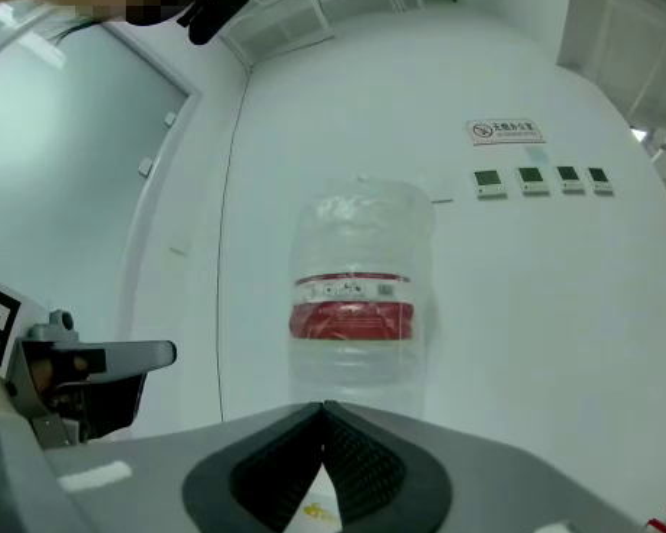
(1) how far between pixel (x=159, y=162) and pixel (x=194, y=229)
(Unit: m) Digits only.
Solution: 0.361
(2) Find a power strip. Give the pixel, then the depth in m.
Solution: no power strip in this image
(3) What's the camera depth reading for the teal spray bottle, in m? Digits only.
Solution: not found
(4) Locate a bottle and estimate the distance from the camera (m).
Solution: (x=355, y=291), 0.320 m
